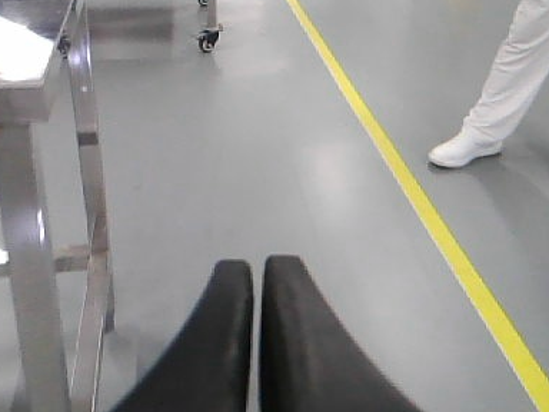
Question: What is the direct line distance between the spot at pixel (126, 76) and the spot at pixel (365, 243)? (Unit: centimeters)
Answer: 136.5 centimeters

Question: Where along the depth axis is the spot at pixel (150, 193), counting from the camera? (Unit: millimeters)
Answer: 1994 millimeters

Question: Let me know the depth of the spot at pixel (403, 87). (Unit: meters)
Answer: 2.808 meters

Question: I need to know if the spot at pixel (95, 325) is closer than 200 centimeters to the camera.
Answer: Yes

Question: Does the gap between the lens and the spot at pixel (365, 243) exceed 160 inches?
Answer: No

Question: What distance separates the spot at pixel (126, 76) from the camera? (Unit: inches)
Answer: 108.1 inches

